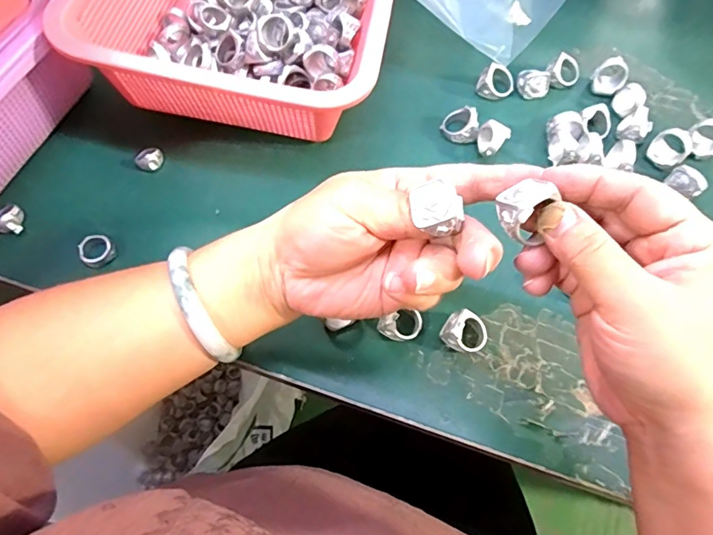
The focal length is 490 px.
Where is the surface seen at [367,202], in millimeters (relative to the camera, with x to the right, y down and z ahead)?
(5, -30, 227)

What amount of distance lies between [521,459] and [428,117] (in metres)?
0.270

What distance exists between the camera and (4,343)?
0.236 metres

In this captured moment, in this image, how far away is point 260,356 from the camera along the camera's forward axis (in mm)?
317

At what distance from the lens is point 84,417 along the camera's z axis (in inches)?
9.93

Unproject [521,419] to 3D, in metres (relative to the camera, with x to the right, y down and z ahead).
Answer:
(0.102, 0.094, 0.303)

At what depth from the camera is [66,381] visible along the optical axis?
0.781 feet

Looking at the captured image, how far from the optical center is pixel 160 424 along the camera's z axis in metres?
0.911

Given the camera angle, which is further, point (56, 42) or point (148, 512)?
point (56, 42)

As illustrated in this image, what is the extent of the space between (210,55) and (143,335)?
246 mm

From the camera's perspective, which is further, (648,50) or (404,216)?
(648,50)

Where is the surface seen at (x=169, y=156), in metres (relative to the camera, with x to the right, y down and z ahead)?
(-0.149, -0.089, 0.392)

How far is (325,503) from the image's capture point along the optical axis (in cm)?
34.8

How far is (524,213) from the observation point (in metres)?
0.209

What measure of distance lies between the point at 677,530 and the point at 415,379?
0.498 ft

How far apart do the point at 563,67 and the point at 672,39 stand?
0.419ft

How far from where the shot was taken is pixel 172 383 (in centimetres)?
26.4

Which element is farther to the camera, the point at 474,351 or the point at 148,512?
the point at 474,351

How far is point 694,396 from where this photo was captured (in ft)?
0.599

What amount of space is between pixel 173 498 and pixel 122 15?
0.354 m

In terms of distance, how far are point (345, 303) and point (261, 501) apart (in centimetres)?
18.3

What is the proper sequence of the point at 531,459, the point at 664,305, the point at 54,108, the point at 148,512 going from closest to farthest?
the point at 664,305 → the point at 148,512 → the point at 531,459 → the point at 54,108

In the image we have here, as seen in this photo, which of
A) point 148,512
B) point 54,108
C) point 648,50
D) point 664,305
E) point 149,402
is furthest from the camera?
point 648,50
